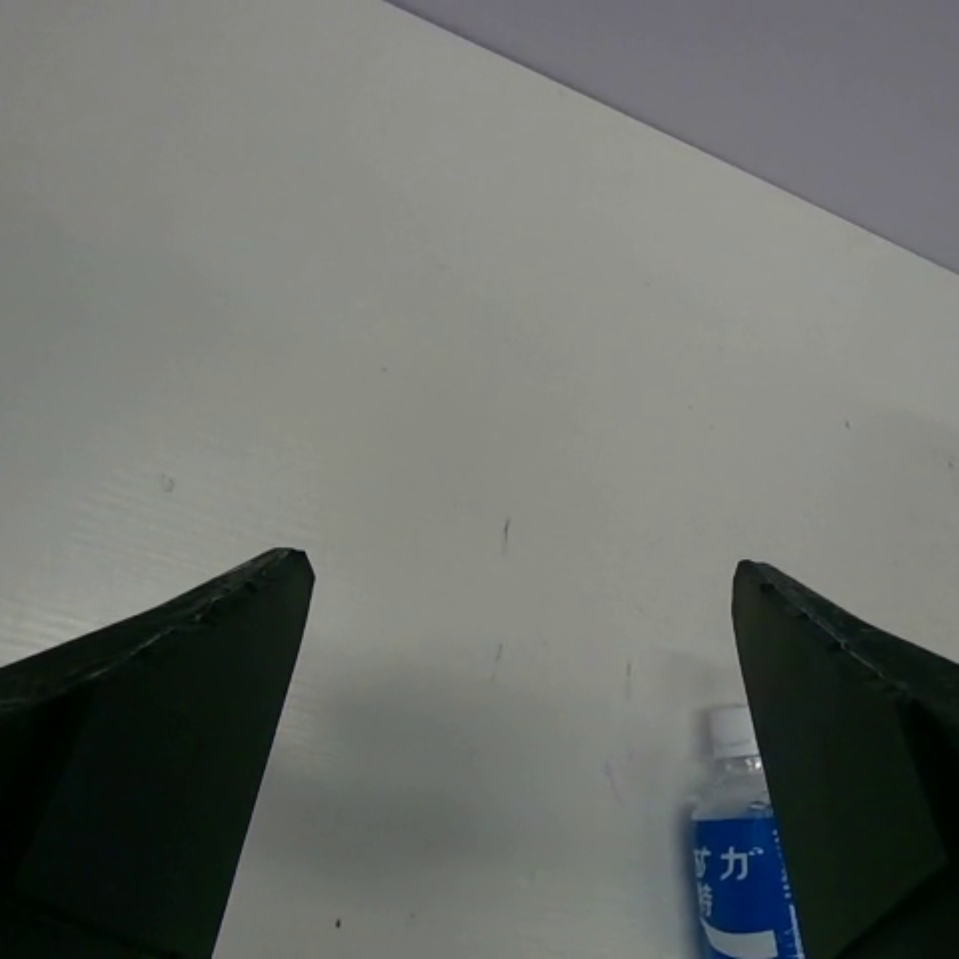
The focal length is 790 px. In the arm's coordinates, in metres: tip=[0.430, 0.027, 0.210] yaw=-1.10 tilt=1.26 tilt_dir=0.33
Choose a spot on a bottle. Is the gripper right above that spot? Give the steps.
Bottle: at (740, 874)
Spot straight below the gripper: (349, 675)
Gap right in the image ≈ 0.151 m
Gap up in the image ≈ -0.074 m
Image right, in the arm's axes = (cos(yaw), sin(yaw)) = (cos(-1.10), sin(-1.10)) = (0.454, -0.891)
Image up, in the arm's axes = (-sin(yaw), cos(yaw)) = (0.891, 0.454)
Move = gap right · image right + gap up · image up = 0.151 · (0.454, -0.891) + (-0.074) · (0.891, 0.454) = (0.003, -0.168) m
Target = tip + move = (0.430, 0.027) + (0.003, -0.168) = (0.433, -0.141) m
Length of the move = √(0.003² + (-0.168)²) = 0.168 m
Lined up (within 0.02 m)? 0.168 ≥ 0.02, so no
